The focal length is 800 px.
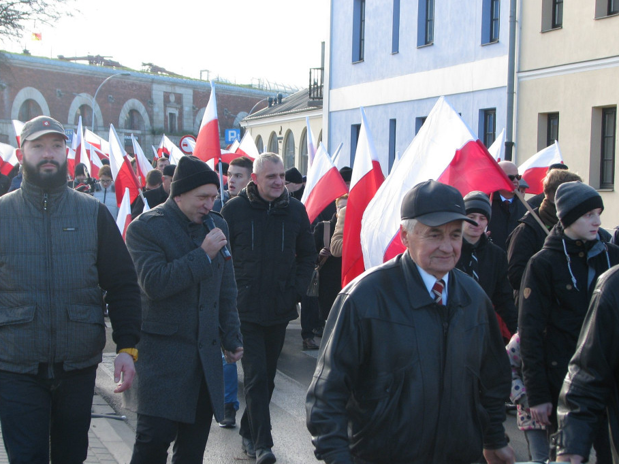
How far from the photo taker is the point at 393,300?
2.84 meters

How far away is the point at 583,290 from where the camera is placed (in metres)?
4.25

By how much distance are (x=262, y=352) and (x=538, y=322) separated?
2042 mm

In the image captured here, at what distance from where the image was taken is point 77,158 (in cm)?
2017

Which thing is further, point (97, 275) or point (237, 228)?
point (237, 228)

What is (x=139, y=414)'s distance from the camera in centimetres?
414

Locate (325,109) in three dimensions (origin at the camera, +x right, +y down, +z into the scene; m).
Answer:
(0.60, -4.55, 29.52)

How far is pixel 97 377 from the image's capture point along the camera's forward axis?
7853 millimetres

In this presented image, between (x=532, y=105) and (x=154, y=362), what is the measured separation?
53.3 feet

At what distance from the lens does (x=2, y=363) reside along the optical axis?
362 cm

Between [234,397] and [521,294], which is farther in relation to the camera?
[234,397]

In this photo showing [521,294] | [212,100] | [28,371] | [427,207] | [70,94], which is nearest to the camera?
[427,207]

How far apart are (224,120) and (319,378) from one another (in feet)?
210

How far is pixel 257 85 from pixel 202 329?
2703 inches

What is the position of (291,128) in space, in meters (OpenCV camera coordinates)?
(-0.84, -4.92, 38.03)

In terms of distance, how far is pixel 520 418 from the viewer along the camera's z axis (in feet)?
15.0

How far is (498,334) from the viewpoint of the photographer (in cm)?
307

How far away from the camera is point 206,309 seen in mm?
4303

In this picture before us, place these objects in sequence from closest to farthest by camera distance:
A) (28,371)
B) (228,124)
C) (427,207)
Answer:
(427,207) → (28,371) → (228,124)

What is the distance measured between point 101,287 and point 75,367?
0.43m

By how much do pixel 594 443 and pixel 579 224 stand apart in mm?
1170

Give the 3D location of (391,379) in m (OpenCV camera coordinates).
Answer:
(0.29, 0.52, 2.79)

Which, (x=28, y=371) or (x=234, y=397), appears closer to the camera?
(x=28, y=371)
